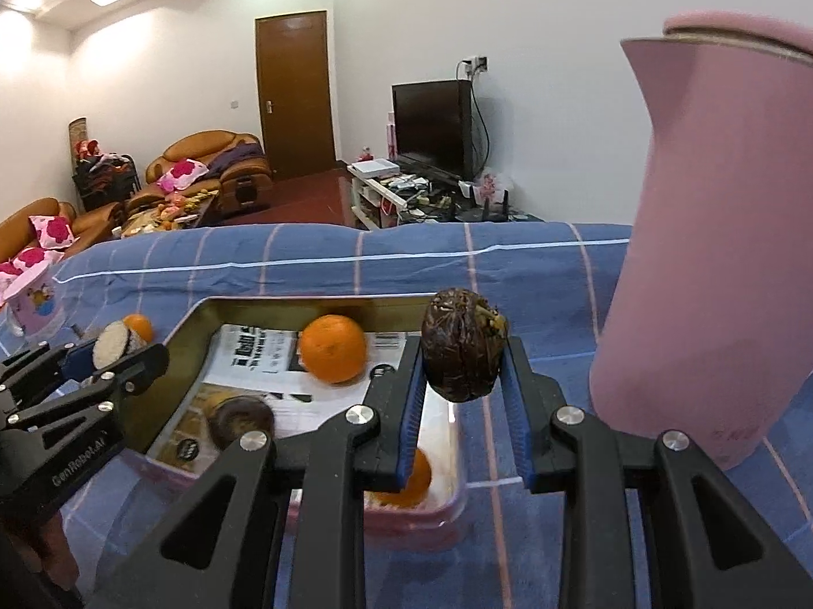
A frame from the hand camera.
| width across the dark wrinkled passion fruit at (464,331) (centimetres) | 2.6 |
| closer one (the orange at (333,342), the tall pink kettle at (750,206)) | tall pink kettle |
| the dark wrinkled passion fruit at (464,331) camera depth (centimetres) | 10.8 |
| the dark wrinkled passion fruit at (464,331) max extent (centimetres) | 3.7 |
